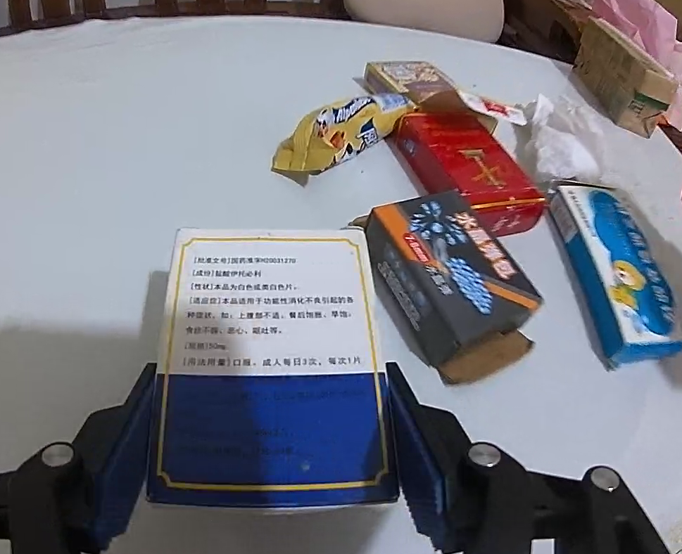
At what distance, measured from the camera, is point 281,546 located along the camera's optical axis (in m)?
0.125

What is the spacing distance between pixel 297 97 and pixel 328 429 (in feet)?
0.808

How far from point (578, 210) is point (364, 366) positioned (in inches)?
7.41

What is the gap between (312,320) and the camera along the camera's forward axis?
11.6 centimetres

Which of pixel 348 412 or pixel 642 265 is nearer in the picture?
pixel 348 412

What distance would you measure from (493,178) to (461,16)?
0.938 meters

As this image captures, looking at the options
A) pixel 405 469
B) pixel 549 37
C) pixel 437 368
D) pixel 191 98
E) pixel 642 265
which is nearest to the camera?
pixel 405 469

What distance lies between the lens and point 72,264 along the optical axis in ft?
0.567

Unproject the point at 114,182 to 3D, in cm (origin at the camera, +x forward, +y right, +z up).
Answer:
(20.8, -12.3, 5.2)

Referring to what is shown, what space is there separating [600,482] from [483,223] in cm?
14.1

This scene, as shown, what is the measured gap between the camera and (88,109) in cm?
24.7

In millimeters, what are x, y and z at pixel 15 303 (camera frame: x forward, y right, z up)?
(155, -146, -14)

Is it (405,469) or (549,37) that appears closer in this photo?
(405,469)

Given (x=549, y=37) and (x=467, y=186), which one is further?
(x=549, y=37)

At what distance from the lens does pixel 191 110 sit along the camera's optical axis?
25.8cm

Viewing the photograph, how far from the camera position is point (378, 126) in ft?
0.809

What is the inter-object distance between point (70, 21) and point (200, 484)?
1.314 meters

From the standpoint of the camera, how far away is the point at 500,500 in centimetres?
6.8

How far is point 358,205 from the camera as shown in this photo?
0.736 ft

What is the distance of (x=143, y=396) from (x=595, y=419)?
18.9 centimetres

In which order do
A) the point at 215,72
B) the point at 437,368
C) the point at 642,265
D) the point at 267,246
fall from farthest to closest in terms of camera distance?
1. the point at 215,72
2. the point at 642,265
3. the point at 437,368
4. the point at 267,246

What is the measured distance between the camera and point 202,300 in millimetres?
114

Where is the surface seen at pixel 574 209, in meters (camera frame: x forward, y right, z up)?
(0.227, 0.140, 0.038)
